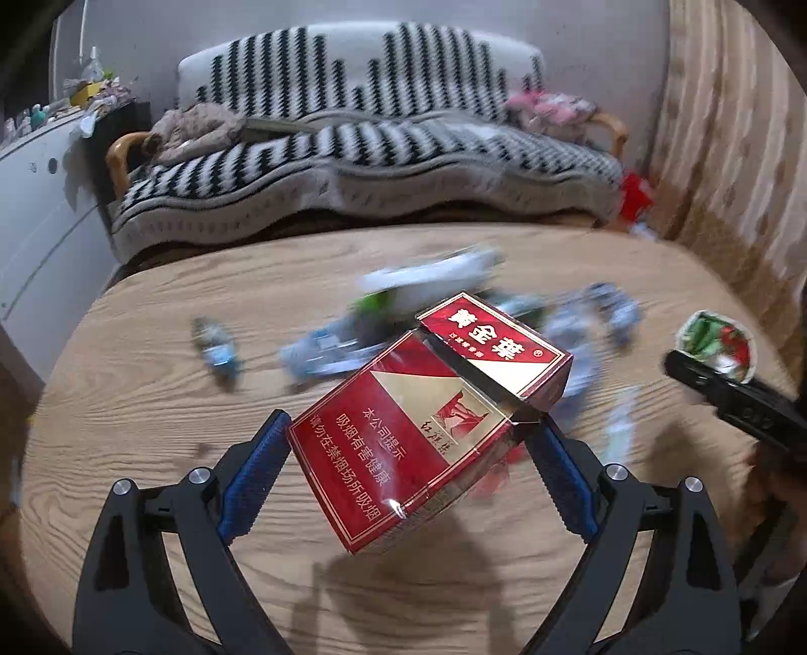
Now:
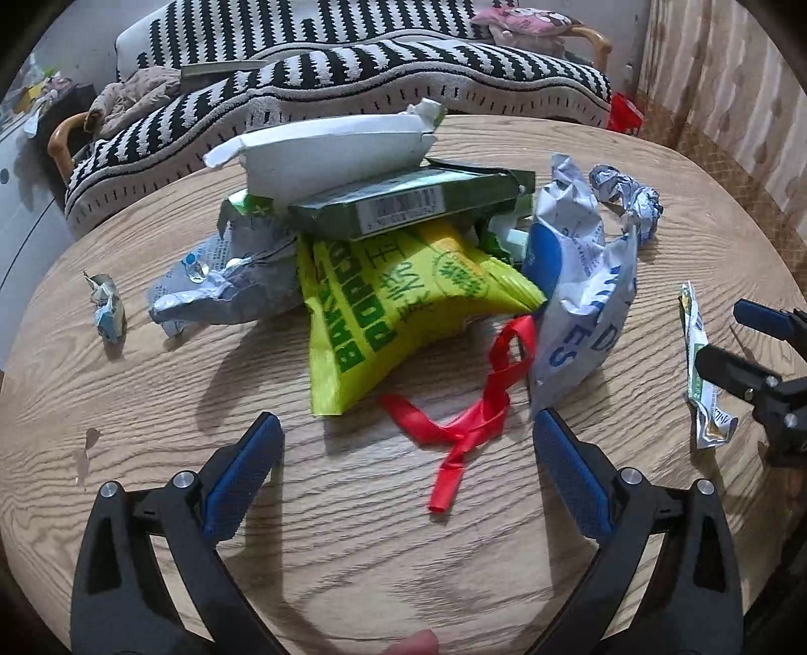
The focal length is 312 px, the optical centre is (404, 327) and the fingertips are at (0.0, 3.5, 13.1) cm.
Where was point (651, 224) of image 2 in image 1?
[630, 329]
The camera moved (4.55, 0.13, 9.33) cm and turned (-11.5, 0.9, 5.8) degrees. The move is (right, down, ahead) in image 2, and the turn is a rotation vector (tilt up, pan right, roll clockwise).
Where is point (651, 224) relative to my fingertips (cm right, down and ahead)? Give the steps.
In image 1: (630, 329)
Lens distortion: too large to triangulate
Estimated depth: about 15.5 cm
Right of the camera: about 17.0 cm
Down from the camera: about -7.0 cm
Offset = (right, down, depth) - fingertips = (17.0, -7.0, 15.5) - (0.0, 3.5, 13.1) = (17.0, -10.5, 2.4) cm
If I closed now, would that point be between the fingertips? no
